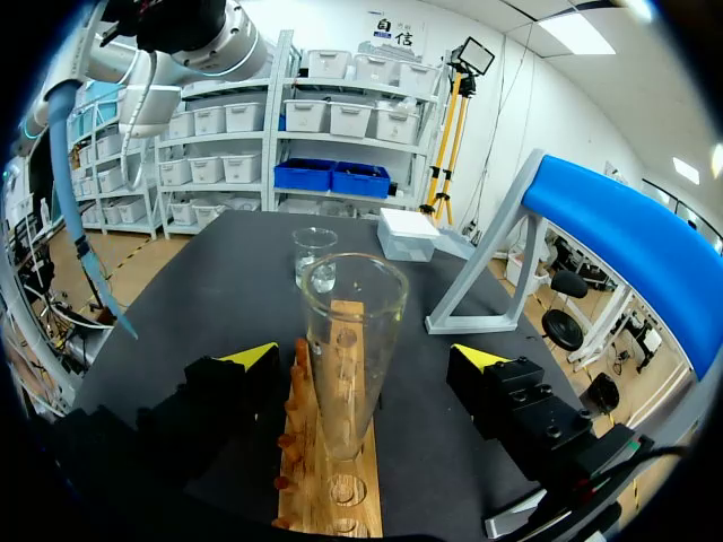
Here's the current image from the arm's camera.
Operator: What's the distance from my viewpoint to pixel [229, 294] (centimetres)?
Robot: It's about 32.2 centimetres away.
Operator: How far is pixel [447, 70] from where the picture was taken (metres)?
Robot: Somewhere near 1.194 metres.
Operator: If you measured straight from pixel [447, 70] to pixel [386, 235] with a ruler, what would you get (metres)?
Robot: That's roughly 1.587 metres.
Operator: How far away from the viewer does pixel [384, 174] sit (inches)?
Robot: Depth: 73.7 inches.
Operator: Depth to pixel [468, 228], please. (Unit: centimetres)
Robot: I'd say 245.6 centimetres.
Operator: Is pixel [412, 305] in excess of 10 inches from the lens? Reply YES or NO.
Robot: YES
